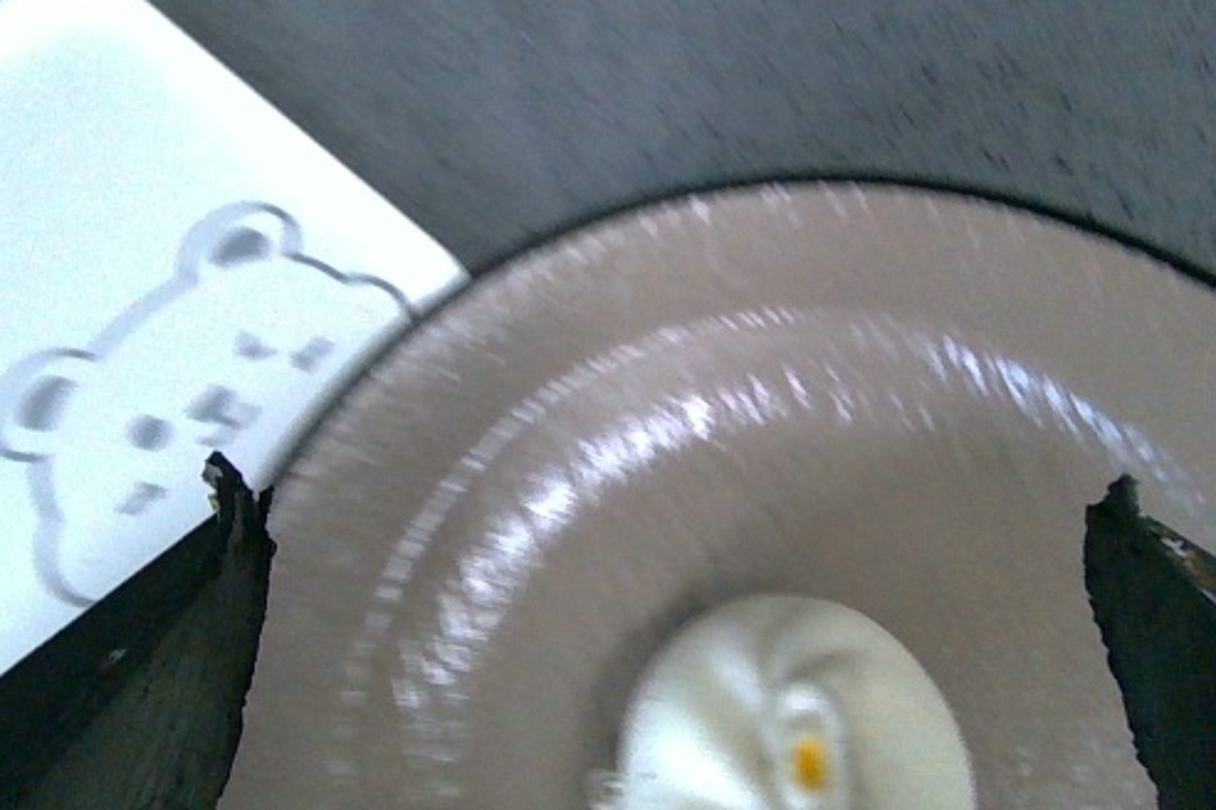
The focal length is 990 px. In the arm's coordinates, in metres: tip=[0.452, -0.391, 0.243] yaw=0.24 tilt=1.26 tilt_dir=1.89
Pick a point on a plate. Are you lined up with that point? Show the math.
Plate: pixel (866, 398)
Where the gripper would land if lowered straight down: (724, 774)
Error right in the picture ≈ 0.035 m
Error up in the picture ≈ 0.071 m
Picture right, in the arm's axes = (cos(yaw), sin(yaw)) = (cos(0.24), sin(0.24)) = (0.971, 0.238)
Picture up, in the arm's axes = (-sin(yaw), cos(yaw)) = (-0.238, 0.971)
Move = error right * picture right + error up * picture up = 0.035 * (0.971, 0.238) + 0.071 * (-0.238, 0.971) = (0.017, 0.077) m
Target = tip + move = (0.452, -0.391) + (0.017, 0.077) = (0.469, -0.314) m
Length of the move = sqrt(0.017^2 + 0.077^2) = 0.079 m
Lined up (within 0.02 m)? 0.079 >= 0.02, so no
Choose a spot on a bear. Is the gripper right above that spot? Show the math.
Bear: pixel (223, 356)
Where the gripper would land if lowered straight down: (724, 774)
Error right in the picture ≈ -0.131 m
Error up in the picture ≈ 0.126 m
Picture right, in the arm's axes = (cos(yaw), sin(yaw)) = (cos(0.24), sin(0.24)) = (0.971, 0.238)
Picture up, in the arm's axes = (-sin(yaw), cos(yaw)) = (-0.238, 0.971)
Move = error right * picture right + error up * picture up = -0.131 * (0.971, 0.238) + 0.126 * (-0.238, 0.971) = (-0.157, 0.091) m
Target = tip + move = (0.452, -0.391) + (-0.157, 0.091) = (0.295, -0.300) m
Length of the move = sqrt((-0.157)^2 + 0.091^2) = 0.181 m
Lined up (within 0.02 m)? 0.181 >= 0.02, so no
